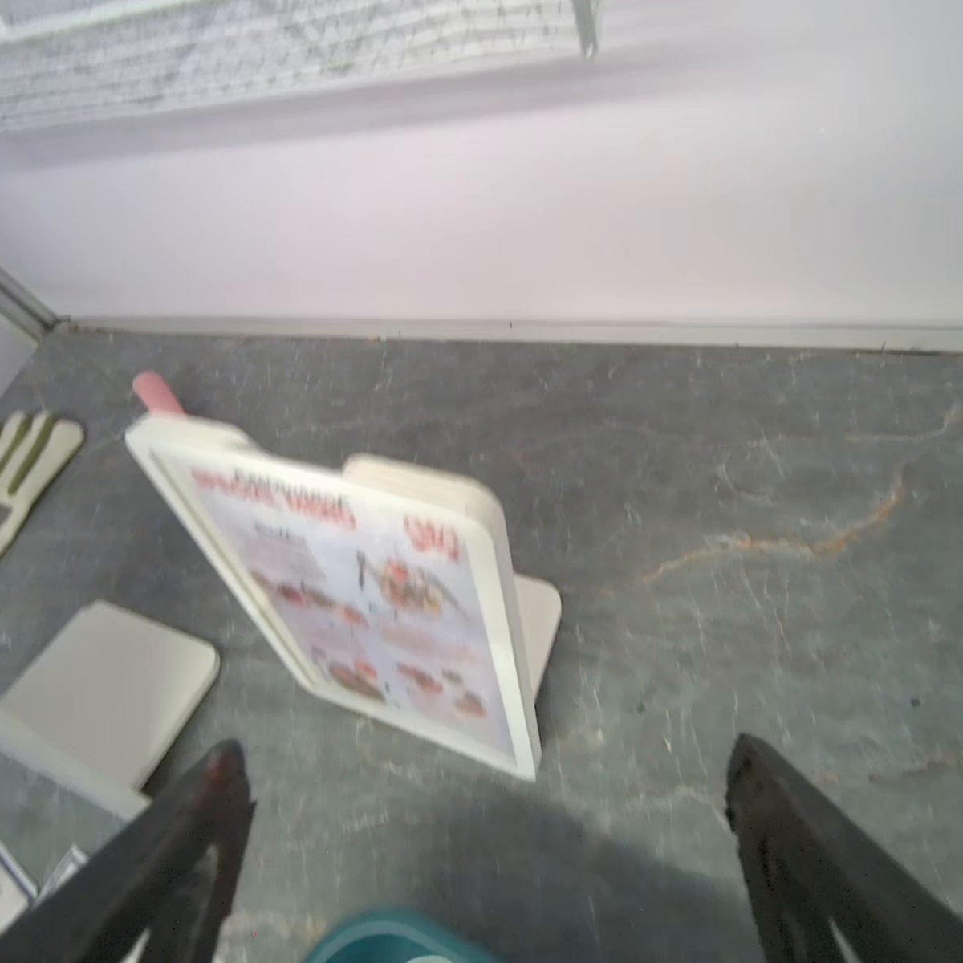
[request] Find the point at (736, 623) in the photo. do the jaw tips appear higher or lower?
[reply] lower
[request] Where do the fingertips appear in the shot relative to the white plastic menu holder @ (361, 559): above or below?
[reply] below
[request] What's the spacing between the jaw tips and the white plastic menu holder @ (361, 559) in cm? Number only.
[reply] 13.5
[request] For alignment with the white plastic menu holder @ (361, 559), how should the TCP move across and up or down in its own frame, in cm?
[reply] left 5.2, down 4.1
